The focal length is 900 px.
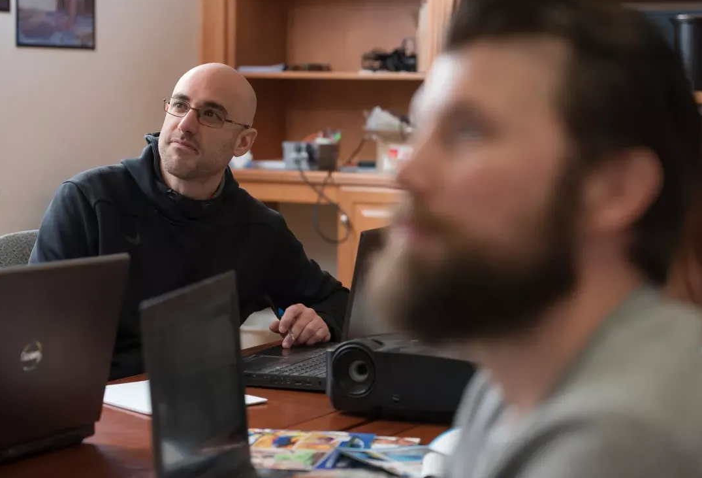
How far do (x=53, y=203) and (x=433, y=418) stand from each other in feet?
3.65

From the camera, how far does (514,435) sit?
69cm

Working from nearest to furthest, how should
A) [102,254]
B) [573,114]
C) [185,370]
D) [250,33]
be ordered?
1. [573,114]
2. [185,370]
3. [102,254]
4. [250,33]

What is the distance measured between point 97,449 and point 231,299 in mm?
333

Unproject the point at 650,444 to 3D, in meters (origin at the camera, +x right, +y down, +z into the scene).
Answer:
(0.20, 0.13, 0.59)

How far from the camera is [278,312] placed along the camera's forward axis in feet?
7.47

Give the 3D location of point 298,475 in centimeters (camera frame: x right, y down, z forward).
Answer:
(-6, 26, 100)

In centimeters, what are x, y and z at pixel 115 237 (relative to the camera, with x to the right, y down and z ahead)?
(-55, 0, 210)

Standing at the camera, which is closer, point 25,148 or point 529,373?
point 529,373

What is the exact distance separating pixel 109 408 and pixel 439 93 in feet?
3.23

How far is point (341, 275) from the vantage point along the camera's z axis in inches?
137

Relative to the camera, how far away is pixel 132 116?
3.51 m

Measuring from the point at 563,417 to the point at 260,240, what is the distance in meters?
1.74

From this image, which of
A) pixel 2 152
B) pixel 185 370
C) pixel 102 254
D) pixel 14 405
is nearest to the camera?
pixel 185 370

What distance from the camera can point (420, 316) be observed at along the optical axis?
714mm

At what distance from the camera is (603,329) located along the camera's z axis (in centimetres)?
68

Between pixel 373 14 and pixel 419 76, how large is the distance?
0.65 m

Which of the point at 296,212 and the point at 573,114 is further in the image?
the point at 296,212

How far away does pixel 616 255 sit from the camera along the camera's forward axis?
2.34 feet

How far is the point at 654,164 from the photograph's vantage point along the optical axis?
697 mm

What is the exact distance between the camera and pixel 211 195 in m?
2.35

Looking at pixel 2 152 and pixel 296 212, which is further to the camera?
pixel 296 212

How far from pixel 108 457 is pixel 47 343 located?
0.62 feet
